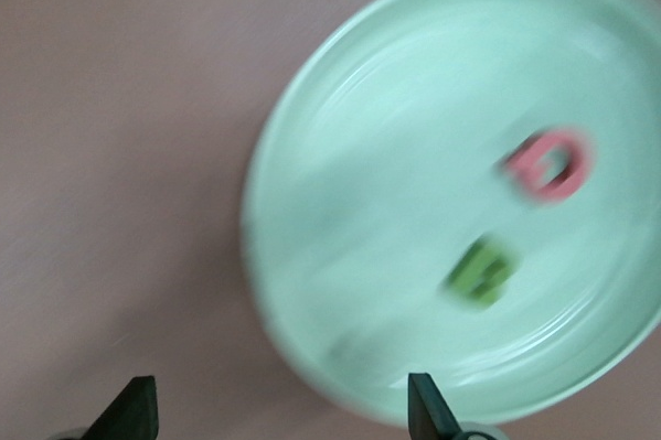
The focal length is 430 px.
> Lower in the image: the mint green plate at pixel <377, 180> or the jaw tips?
the jaw tips
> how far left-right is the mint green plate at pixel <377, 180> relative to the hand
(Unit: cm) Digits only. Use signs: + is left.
-4.1
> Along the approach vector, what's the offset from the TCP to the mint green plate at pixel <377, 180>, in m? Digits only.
0.037
